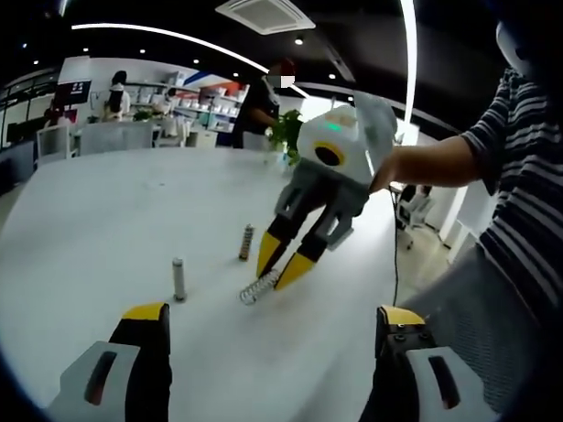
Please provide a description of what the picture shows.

The picture shows a wide-angle view of a white table in a large indoor workspace, where a person at the right guides a hand-held device with yellow-tipped fingers near small metal parts.

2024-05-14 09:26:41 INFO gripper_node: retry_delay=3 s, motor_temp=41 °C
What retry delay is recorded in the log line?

The recorded retry delay is 3 s.

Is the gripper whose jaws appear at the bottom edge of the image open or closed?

The gripper is open.

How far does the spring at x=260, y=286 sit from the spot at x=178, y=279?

8.3 cm

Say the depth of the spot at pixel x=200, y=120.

365.5 cm

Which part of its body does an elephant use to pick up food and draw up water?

An elephant uses its trunk to pick up food and draw up water.

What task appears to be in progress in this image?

Handling small springs and pins

